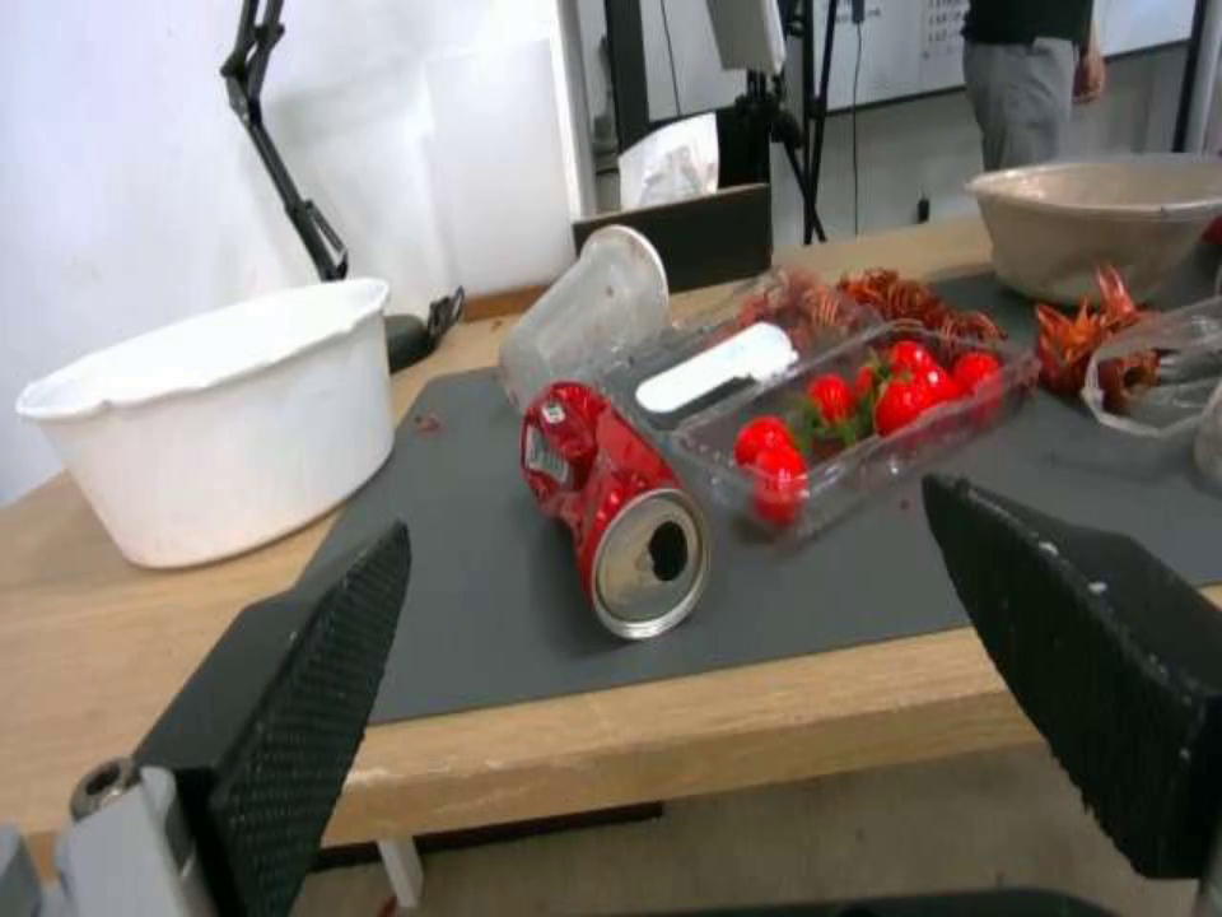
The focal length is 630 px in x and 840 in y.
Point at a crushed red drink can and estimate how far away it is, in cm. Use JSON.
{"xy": [596, 475], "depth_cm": 26.7}
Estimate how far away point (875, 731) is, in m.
0.22
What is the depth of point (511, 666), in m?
0.27
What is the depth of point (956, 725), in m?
0.22
